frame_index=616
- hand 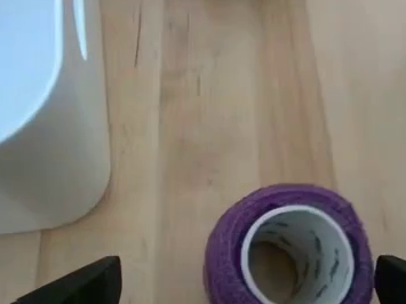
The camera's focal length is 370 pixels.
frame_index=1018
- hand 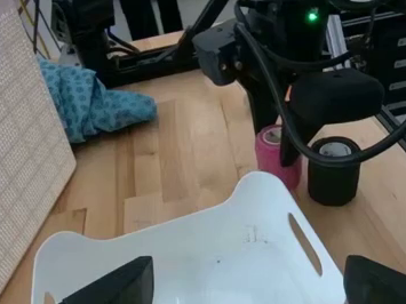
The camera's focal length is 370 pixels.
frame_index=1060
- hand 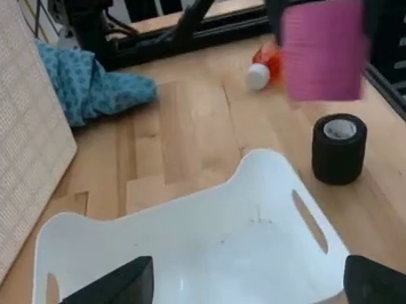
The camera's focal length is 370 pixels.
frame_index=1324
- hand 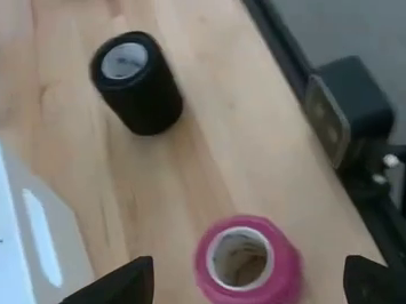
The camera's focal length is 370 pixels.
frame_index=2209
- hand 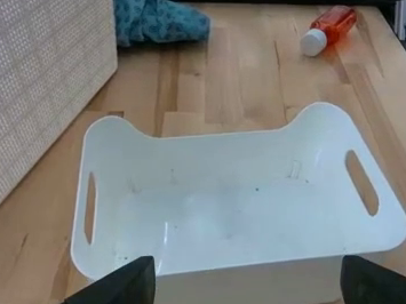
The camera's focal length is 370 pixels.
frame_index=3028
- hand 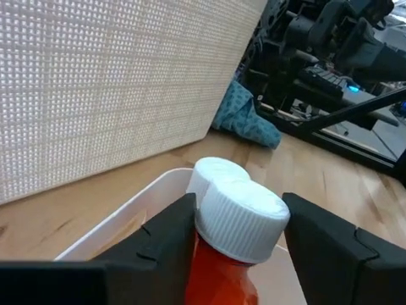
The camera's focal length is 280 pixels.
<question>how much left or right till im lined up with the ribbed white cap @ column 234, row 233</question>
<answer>Approximately 0.4 cm to the left.</answer>
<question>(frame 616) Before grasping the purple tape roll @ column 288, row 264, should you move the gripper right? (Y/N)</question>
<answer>Y</answer>
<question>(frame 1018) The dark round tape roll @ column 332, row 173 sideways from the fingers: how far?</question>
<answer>9.5 cm to the right, approximately.</answer>
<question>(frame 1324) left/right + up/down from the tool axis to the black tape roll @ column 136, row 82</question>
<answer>5.9 cm to the left and 4.8 cm up, then it's aligned.</answer>
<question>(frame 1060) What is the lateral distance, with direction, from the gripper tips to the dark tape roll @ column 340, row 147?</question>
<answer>9.9 cm to the right to line up with the dark tape roll @ column 340, row 147.</answer>
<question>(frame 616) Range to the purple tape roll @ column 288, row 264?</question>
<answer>Around 14.9 cm.</answer>
